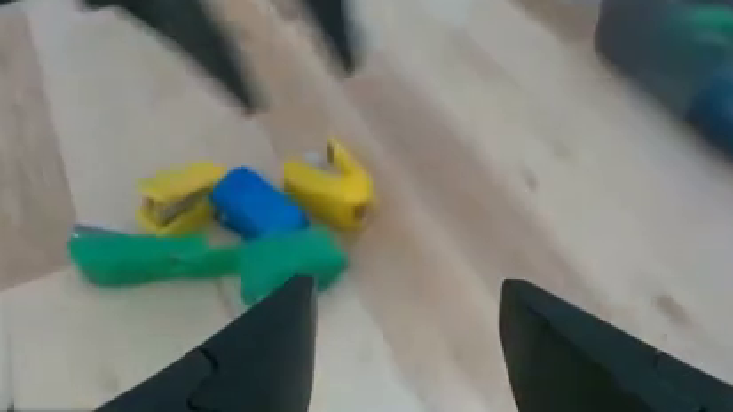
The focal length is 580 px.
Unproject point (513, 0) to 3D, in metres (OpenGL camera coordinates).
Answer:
(0.089, 0.124, -0.350)

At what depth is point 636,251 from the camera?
9.19 inches

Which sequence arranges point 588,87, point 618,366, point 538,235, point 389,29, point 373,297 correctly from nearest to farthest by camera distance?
point 618,366, point 373,297, point 538,235, point 588,87, point 389,29

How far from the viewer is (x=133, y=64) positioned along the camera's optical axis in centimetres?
30.0

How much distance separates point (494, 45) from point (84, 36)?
226 mm

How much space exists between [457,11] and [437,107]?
0.087 meters

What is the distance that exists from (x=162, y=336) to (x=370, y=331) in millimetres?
73

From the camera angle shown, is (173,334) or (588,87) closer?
(173,334)

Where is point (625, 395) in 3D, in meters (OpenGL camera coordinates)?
(0.029, -0.021, -0.066)

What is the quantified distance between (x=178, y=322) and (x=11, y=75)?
0.179 meters

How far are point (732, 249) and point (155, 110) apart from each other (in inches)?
10.28

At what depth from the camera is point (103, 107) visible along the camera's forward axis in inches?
10.96

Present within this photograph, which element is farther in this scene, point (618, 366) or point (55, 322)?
point (55, 322)

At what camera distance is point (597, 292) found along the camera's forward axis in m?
0.221

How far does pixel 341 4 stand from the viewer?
19.1 cm

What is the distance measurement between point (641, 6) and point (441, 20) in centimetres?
10.5

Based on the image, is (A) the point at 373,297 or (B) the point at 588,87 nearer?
(A) the point at 373,297

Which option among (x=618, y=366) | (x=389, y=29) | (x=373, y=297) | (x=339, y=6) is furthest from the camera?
(x=389, y=29)

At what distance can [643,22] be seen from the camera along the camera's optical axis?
284mm

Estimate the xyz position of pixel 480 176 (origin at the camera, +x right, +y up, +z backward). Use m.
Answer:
(0.050, 0.013, -0.257)

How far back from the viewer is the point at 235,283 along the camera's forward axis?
0.715 feet

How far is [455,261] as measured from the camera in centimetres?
22.8

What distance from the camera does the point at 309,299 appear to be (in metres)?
0.097
